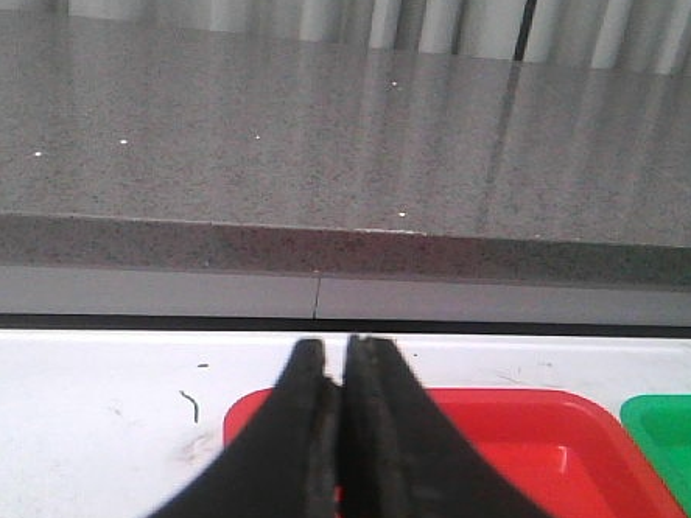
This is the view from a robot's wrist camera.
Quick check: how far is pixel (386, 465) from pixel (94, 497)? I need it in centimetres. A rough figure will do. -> Best guess: 41 cm.
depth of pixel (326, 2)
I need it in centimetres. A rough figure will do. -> Maybe 114 cm.
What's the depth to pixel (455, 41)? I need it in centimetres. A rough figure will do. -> It's roughly 124 cm from the lens.
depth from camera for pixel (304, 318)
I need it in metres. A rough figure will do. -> I'd estimate 0.64 m.
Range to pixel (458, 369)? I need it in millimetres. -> Depth: 612 mm.
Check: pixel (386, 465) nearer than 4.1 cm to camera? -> nope
